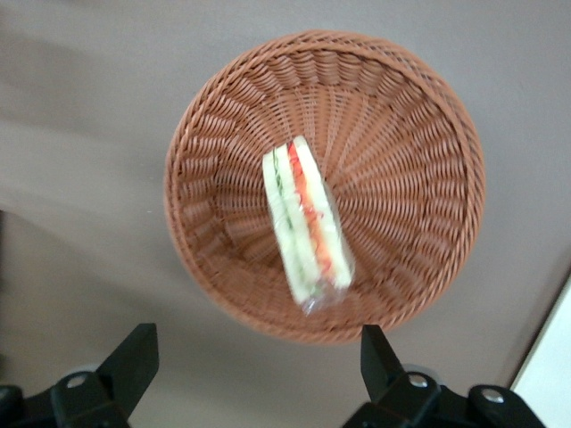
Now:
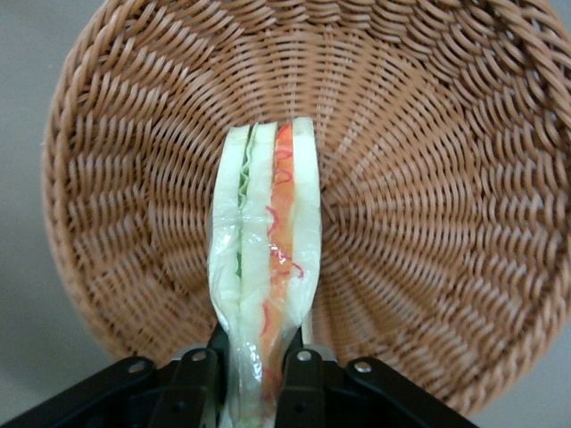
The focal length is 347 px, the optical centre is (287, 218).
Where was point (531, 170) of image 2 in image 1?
[435, 129]
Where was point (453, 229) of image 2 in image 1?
[410, 176]
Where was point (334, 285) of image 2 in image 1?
[352, 234]
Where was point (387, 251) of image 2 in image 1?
[376, 202]
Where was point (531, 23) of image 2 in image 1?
[399, 60]
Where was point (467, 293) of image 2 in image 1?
[432, 211]
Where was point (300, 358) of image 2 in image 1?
on the gripper
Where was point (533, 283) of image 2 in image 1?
[460, 191]
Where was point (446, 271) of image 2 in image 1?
[416, 202]
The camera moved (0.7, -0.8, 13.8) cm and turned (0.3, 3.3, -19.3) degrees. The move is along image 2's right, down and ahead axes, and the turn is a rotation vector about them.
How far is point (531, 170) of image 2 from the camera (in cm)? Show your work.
In image 1: (435, 129)
Lens distortion: small
Corrected for the turn = (435, 129) rotated by (-0.3, -3.3, 19.3) degrees = (432, 182)
Disparity in x = 432 - 531 = -99 px
Pixels from centre = 432 - 287 = 145 px
Depth = (focal length · move right - pixels from centre · move ahead) / disparity = (347 · 0.7 - 145 · 13.8) / (-99) = (242.9 - 2001) / (-99) = -1758.1 / (-99) = 17.8 cm
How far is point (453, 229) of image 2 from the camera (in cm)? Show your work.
In image 1: (410, 176)
Lens distortion: small
Corrected for the turn = (410, 176) rotated by (-0.3, -3.3, 19.3) degrees = (395, 217)
Disparity in x = 395 - 453 = -58 px
Pixels from centre = 395 - 287 = 108 px
Depth = (focal length · move right - pixels from centre · move ahead) / disparity = (347 · 0.7 - 108 · 13.8) / (-58) = (242.9 - 1490.4) / (-58) = -1247.5 / (-58) = 21.5 cm
